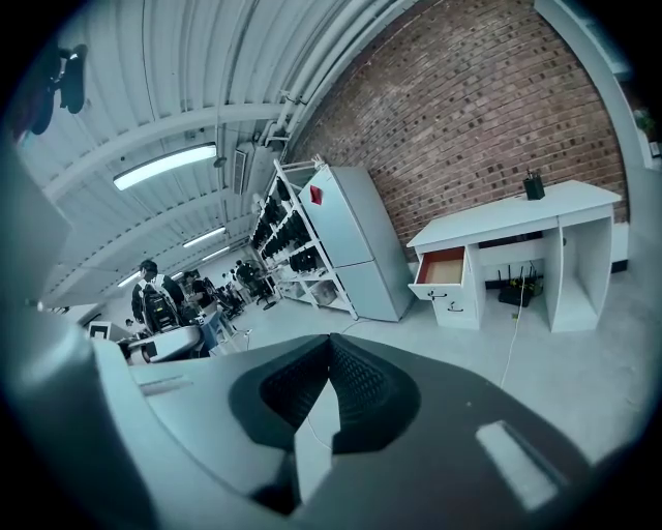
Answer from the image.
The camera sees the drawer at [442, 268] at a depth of 0.91m.
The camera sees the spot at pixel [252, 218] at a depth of 4.81m.
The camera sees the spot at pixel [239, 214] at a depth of 4.35m.
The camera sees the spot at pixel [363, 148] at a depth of 1.42m.
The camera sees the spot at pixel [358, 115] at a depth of 1.25m.
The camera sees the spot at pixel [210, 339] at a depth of 1.37m.
